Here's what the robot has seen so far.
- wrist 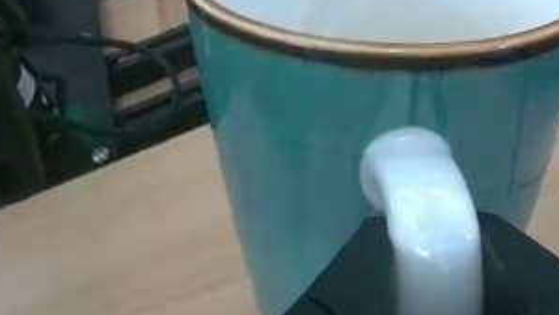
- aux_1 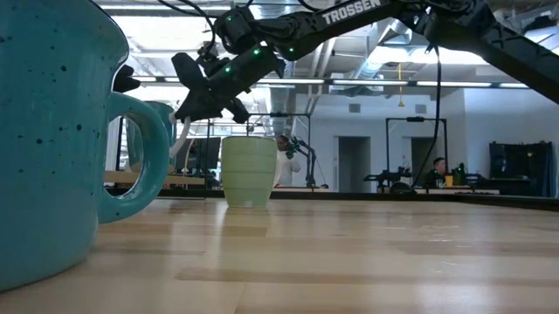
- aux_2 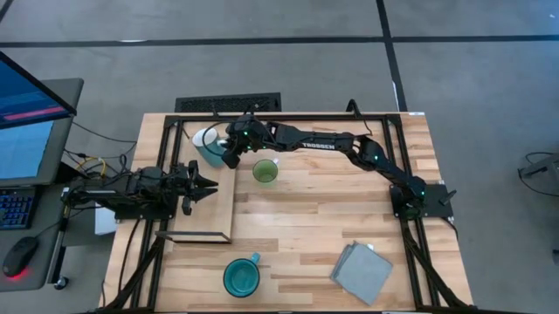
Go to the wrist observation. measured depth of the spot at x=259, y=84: 11.2 centimeters
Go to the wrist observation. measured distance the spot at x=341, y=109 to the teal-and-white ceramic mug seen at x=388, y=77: 1.1 centimeters
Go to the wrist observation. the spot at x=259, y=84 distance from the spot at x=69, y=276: 18.8 centimeters
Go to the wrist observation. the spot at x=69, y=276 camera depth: 26.8 centimeters
